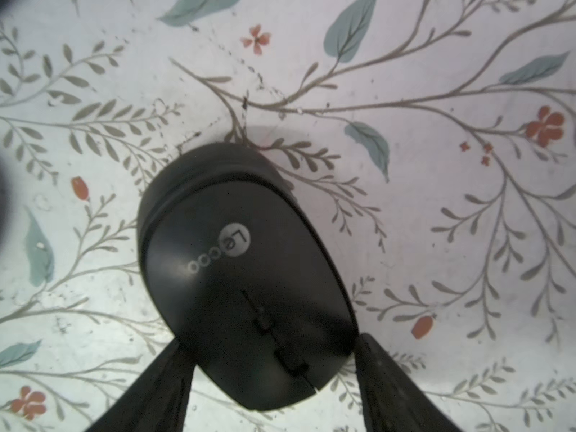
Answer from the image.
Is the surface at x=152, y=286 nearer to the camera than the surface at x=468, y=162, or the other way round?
the surface at x=152, y=286
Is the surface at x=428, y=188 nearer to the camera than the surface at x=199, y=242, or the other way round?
the surface at x=199, y=242
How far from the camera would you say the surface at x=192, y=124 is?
10cm
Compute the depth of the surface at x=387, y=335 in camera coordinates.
11cm
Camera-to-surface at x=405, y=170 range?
11cm
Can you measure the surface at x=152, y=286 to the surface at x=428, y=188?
11cm
